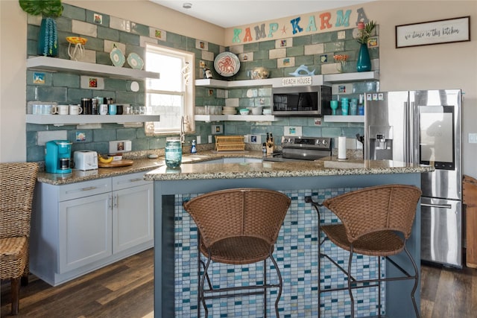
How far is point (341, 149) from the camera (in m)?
2.84
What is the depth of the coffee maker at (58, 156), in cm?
327.5
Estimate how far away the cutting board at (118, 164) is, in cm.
371.7
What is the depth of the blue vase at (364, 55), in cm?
427.7
